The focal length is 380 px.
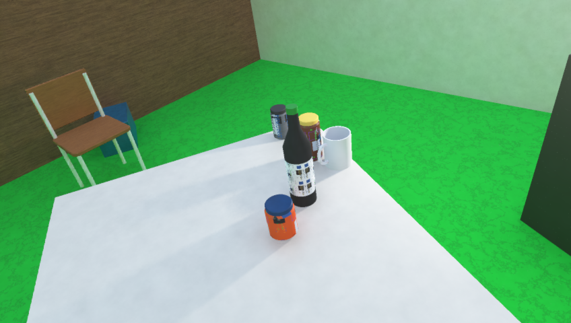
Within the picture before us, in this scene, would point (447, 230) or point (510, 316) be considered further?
point (447, 230)

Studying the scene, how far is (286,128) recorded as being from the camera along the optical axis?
1.378 meters

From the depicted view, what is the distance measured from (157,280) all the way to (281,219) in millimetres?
339

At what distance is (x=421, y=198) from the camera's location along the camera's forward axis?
241.8 centimetres

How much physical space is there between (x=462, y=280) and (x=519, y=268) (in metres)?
1.374

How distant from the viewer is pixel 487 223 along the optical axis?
7.120 ft

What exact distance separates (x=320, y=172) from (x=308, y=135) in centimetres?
12.4

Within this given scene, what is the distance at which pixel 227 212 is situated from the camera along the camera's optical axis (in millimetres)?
1101

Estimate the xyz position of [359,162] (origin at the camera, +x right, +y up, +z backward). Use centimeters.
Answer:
(55.6, -0.8, -282.3)

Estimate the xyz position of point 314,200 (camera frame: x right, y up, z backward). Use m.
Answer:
(0.084, -0.113, -1.086)

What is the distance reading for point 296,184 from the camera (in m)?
1.035

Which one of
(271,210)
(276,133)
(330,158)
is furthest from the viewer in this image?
(276,133)

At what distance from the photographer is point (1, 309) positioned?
2118mm

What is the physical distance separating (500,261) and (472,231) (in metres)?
0.227

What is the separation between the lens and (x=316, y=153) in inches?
48.65

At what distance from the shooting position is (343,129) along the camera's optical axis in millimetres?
1202

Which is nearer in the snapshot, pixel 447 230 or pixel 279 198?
pixel 279 198

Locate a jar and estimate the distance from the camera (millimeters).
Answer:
(279,121), 1353 millimeters

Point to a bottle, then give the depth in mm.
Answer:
[298,161], 989 mm

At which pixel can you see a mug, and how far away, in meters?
(336,148), 1.153 meters
